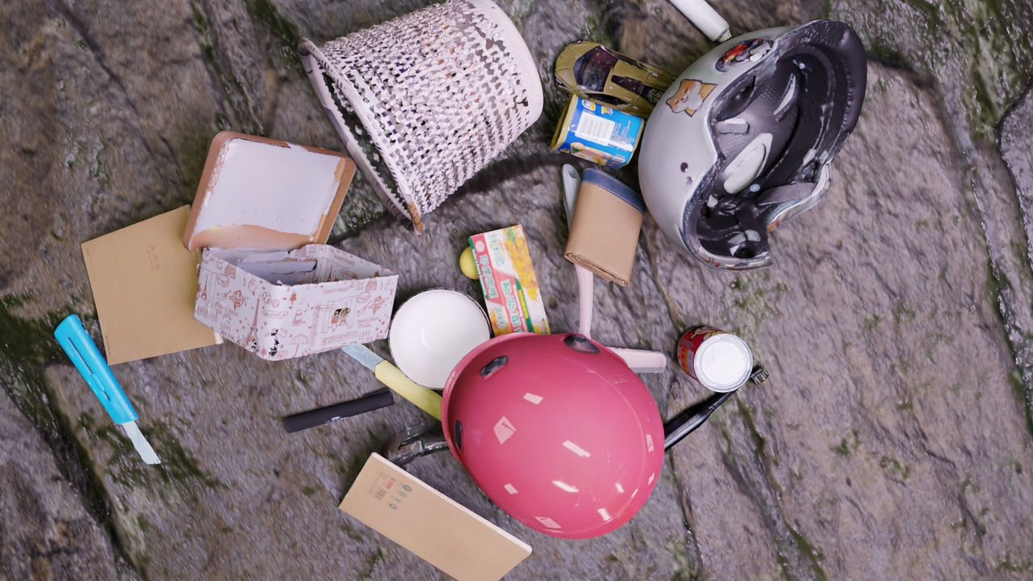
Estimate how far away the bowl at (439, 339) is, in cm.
86.2
